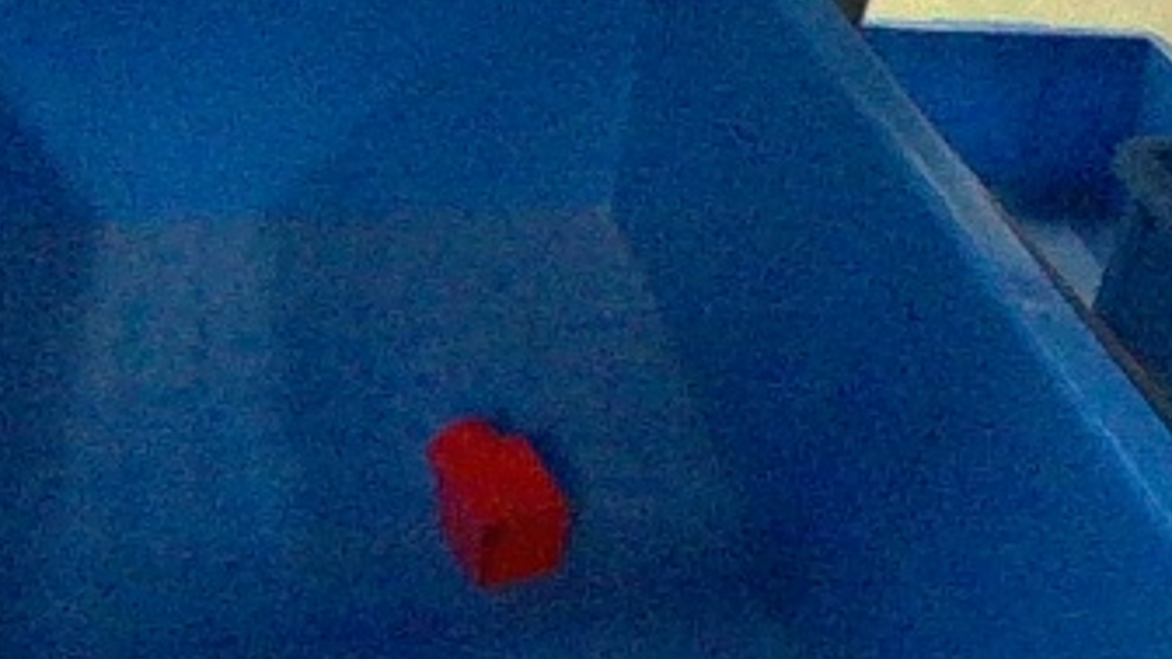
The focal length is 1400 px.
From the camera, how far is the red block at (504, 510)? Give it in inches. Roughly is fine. Approximately 18 inches.
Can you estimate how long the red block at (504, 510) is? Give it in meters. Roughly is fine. Approximately 0.06 meters.
